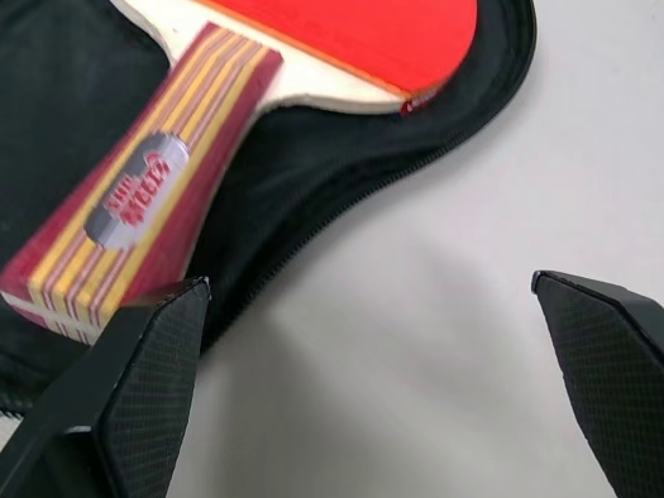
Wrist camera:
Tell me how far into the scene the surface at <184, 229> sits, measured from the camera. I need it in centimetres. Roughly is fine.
Depth: 12 centimeters.
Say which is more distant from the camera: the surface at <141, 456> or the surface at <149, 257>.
The surface at <149, 257> is further.
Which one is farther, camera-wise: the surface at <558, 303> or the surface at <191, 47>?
The surface at <191, 47>, it's more distant.
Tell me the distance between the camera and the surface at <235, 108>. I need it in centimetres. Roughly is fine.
14 centimeters.
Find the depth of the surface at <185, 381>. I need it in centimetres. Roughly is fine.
Looks like 9 centimeters.
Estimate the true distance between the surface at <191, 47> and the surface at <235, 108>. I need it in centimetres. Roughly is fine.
I get 3 centimeters.
